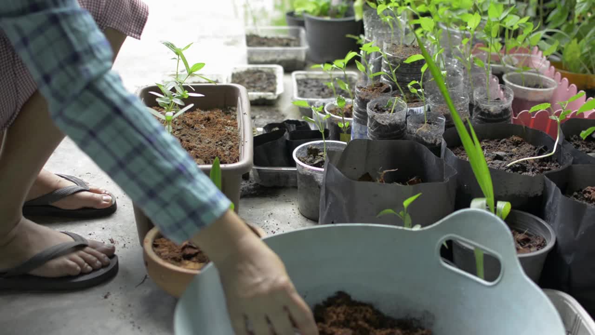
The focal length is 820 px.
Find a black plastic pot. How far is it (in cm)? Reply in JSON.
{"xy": [388, 193], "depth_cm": 144.4}
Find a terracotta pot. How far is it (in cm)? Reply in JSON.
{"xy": [171, 271], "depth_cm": 137.4}
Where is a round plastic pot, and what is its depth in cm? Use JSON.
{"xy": [499, 178], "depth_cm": 149.8}
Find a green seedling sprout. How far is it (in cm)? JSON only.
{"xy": [469, 147], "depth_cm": 129.2}
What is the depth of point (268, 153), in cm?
182.9
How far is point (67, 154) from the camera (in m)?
1.968
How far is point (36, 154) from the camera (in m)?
1.444
